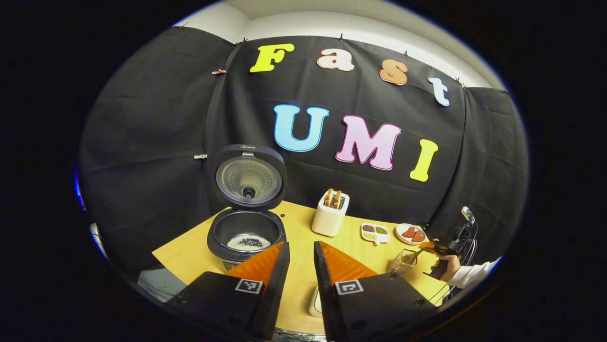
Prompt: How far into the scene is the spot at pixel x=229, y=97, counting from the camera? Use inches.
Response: approximately 34.2 inches

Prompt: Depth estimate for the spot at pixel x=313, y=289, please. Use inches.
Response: approximately 13.2 inches

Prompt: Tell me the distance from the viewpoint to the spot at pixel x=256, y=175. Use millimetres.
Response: approximately 430 millimetres

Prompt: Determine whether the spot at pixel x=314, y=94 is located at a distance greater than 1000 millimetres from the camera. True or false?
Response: false

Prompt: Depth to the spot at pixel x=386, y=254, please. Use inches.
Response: approximately 20.4 inches

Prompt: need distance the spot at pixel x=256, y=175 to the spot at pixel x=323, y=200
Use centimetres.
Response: approximately 35.4 centimetres

